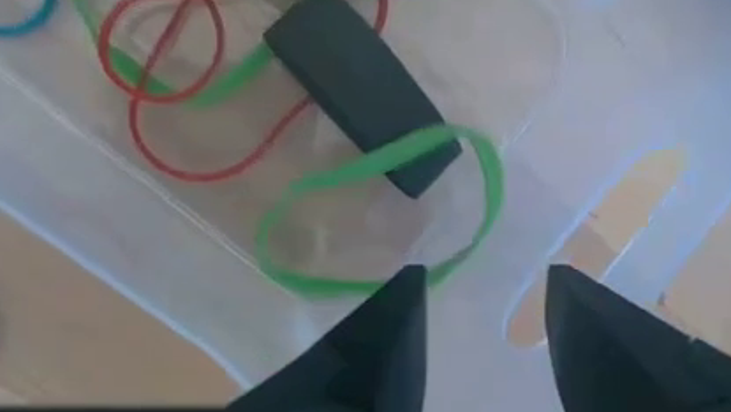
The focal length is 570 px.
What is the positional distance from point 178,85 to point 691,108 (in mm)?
161

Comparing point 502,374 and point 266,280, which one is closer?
point 266,280

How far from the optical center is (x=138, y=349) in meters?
0.160

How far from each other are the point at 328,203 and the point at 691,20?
13.3 cm

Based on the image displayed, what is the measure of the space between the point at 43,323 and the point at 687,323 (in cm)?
20.3

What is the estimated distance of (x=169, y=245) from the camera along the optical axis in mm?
157

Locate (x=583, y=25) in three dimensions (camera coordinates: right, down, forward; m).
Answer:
(0.068, -0.056, 0.171)

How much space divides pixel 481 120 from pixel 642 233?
0.071 m

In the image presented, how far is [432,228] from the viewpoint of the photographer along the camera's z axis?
0.171 m

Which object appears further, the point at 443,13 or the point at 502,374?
the point at 502,374

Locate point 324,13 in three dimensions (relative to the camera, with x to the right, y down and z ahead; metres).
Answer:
(-0.010, -0.048, 0.144)

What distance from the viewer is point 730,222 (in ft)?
0.634

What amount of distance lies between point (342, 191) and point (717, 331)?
150 millimetres

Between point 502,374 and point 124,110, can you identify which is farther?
point 502,374

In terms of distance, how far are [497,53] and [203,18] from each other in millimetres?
82

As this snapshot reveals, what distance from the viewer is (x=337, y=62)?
0.475 ft

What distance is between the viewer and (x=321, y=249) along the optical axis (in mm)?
165

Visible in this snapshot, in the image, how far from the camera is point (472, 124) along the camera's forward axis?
0.169 meters

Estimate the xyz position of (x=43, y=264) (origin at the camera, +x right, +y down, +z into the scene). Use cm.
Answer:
(-8.1, 1.5, 15.2)

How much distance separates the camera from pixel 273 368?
0.168m

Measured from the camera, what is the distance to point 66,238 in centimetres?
15.2
